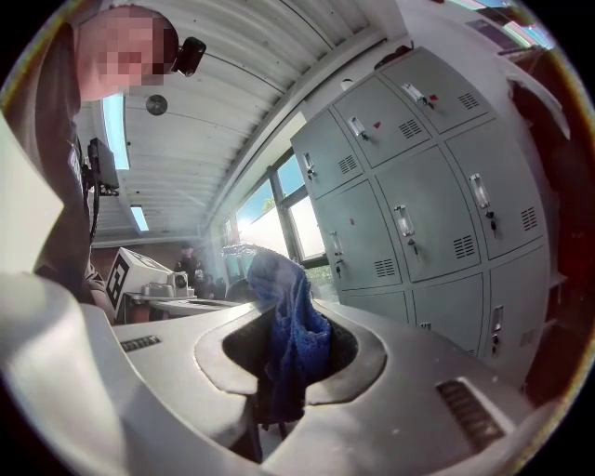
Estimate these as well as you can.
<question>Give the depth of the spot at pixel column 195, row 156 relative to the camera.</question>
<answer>166.9 cm.</answer>
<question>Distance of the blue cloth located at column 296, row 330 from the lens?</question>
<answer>7.8 cm.</answer>
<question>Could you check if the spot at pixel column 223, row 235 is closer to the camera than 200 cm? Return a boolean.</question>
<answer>False</answer>
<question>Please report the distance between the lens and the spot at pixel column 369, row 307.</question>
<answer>51.8 cm.</answer>
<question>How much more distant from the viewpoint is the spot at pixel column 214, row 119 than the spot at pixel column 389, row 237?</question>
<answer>77.2 cm.</answer>
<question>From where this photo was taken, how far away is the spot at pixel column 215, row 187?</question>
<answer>265.4 cm.</answer>
